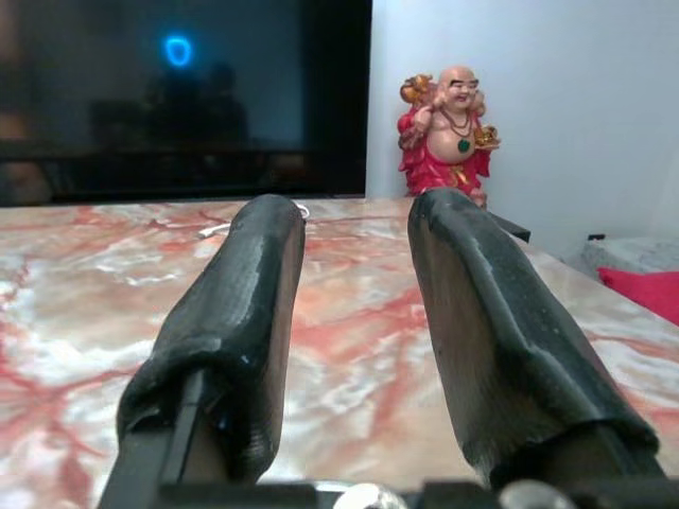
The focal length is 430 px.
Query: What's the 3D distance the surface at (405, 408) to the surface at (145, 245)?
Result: 45.0 centimeters
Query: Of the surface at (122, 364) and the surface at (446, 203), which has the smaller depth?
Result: The surface at (446, 203)
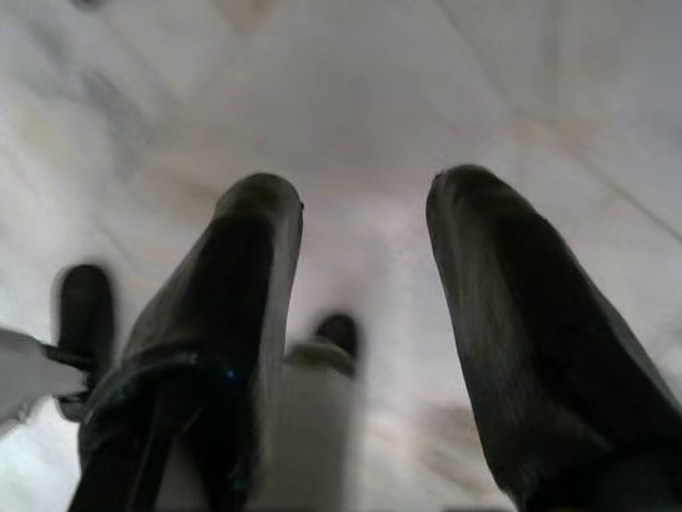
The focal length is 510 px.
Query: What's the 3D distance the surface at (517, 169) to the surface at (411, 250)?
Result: 16.8 centimeters
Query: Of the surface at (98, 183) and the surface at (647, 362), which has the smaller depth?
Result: The surface at (647, 362)
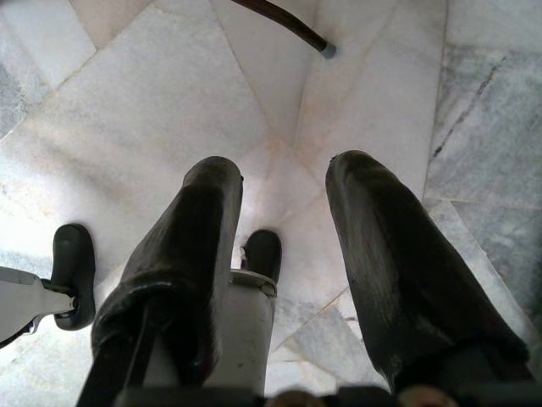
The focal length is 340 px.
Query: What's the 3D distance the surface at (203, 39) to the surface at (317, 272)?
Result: 49.1 centimeters
